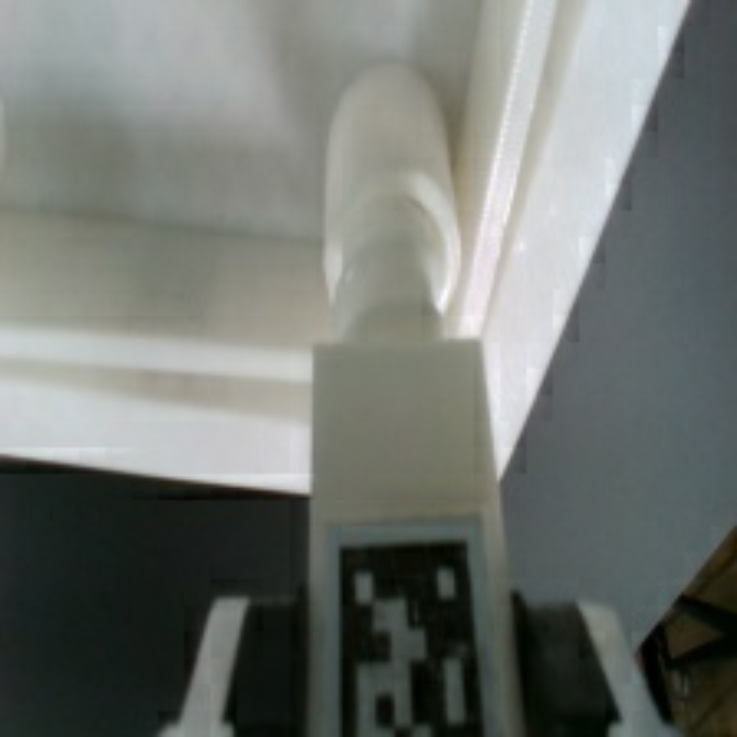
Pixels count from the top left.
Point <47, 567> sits 0.228m from the camera.
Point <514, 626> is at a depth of 0.076m.
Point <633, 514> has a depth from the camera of 0.234m.
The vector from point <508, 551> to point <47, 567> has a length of 0.205m.
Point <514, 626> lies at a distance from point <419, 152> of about 0.062m.
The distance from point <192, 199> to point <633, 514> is 0.200m.
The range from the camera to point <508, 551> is 0.241m.
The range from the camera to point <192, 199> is 0.146m.
